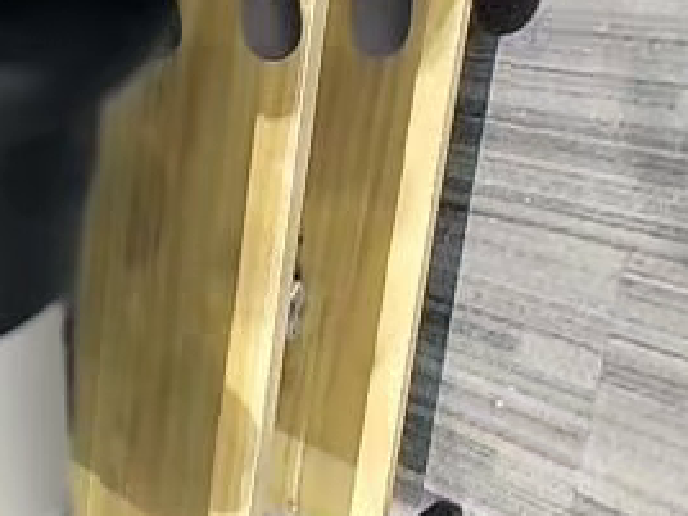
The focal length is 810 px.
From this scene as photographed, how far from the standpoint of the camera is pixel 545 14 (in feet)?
2.170

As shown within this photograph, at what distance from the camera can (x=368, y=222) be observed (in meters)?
0.648

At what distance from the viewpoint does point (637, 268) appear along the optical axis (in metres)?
0.652

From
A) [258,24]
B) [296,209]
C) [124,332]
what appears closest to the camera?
[258,24]

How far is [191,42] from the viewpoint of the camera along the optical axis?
1.563ft

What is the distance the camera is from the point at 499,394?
2.369 ft

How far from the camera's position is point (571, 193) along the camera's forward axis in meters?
0.671

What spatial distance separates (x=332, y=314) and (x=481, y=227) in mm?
152

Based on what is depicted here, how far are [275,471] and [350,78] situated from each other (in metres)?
0.344

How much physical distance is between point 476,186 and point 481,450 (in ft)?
0.759

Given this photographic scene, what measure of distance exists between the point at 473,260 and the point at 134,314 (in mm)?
317

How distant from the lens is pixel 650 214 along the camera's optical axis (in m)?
0.643

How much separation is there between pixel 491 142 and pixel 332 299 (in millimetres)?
190

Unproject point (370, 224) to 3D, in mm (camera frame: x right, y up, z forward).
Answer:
(21, 27, 647)

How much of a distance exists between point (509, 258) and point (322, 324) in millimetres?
168

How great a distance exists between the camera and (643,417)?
66.5cm

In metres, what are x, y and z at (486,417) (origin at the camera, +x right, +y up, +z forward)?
(0.121, -0.137, 0.730)

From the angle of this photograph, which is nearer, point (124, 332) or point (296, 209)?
point (296, 209)

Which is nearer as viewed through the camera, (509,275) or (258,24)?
(258,24)

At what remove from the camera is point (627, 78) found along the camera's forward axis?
63.7cm

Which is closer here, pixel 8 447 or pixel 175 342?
pixel 8 447

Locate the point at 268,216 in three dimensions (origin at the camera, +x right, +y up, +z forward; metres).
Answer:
(-0.044, 0.024, 0.471)

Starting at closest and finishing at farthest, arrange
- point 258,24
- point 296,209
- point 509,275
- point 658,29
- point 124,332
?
point 258,24
point 296,209
point 124,332
point 658,29
point 509,275
